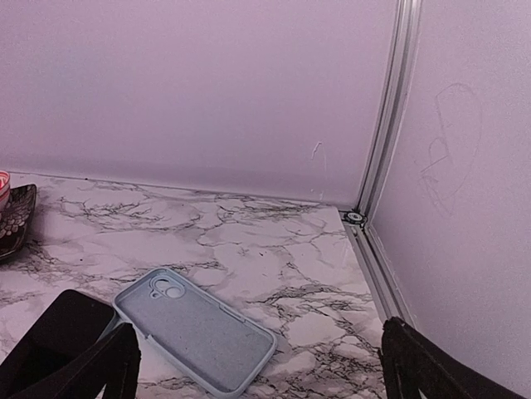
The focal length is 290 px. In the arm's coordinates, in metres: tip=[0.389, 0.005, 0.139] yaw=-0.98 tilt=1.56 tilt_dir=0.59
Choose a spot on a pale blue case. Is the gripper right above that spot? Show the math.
Pale blue case: at (218, 347)
Spot straight below the gripper: below the picture
Offset right in the picture ≈ -0.021 m
Offset up in the picture ≈ 0.082 m
Picture right, in the arm's axes = (cos(yaw), sin(yaw)) = (cos(-0.98), sin(-0.98)) = (0.557, -0.830)
Picture up, in the arm's axes = (-sin(yaw), cos(yaw)) = (0.830, 0.557)
Move = offset right × picture right + offset up × picture up = -0.021 × (0.557, -0.830) + 0.082 × (0.830, 0.557) = (0.056, 0.063) m
Goal = tip + move = (0.389, 0.005) + (0.056, 0.063) = (0.445, 0.068) m
Length of the move = √(0.056² + 0.063²) = 0.084 m
Lined up (within 0.02 m)? 0.084 ≥ 0.02, so no
